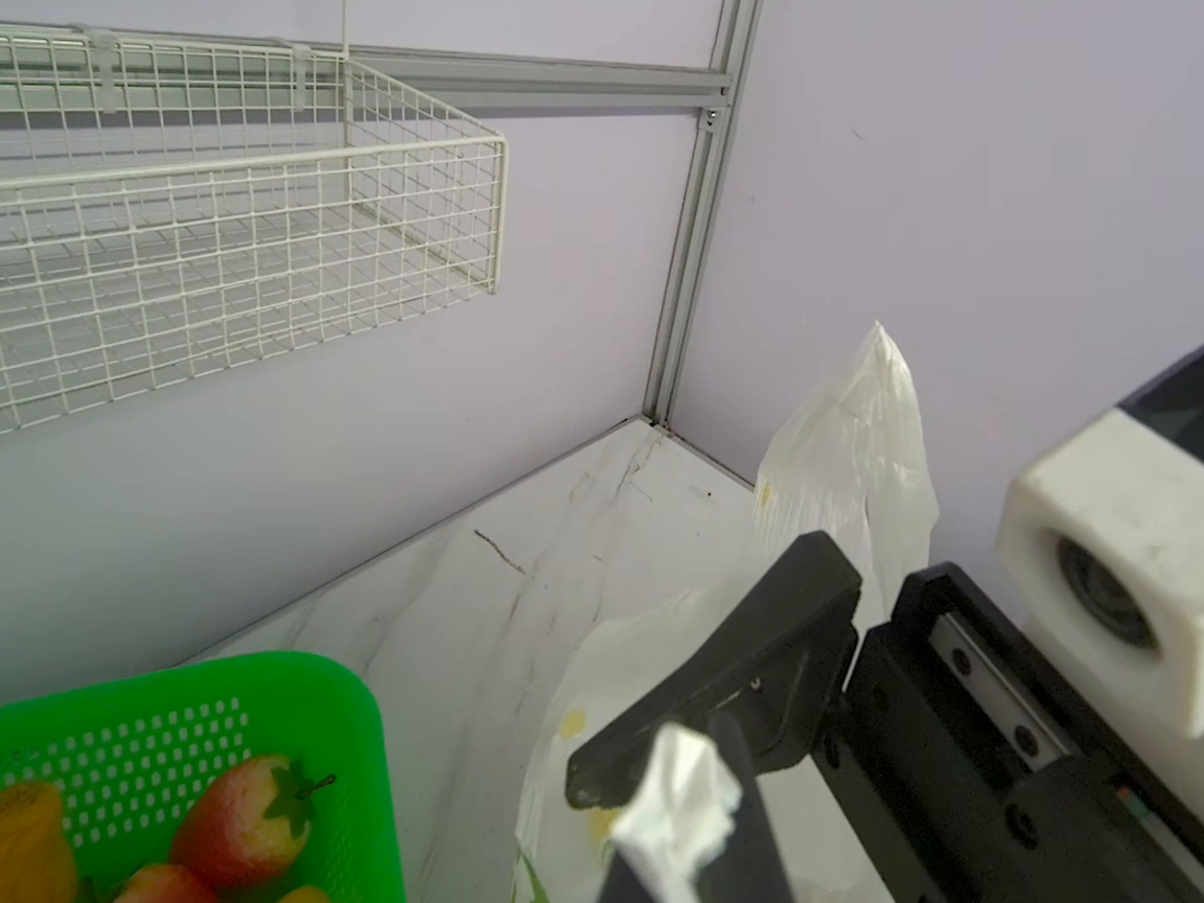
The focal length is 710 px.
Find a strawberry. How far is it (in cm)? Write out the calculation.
Position in the image: (241, 837)
Endpoints: (204, 793), (302, 849)
Apparent span = √((302 − 204)² + (849 − 793)²) = 113 px
Actual span ≈ 6.0 cm
Distance = focal length × actual span ÷ apparent span = 710 × 6.0 ÷ 113 = 37.7 cm
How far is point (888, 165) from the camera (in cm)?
70.4
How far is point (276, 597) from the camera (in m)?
0.566
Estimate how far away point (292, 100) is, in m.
0.404
